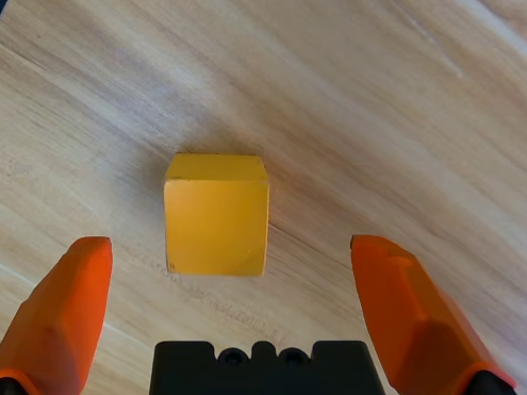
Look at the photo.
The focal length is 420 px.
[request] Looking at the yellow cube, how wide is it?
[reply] 0.038 m
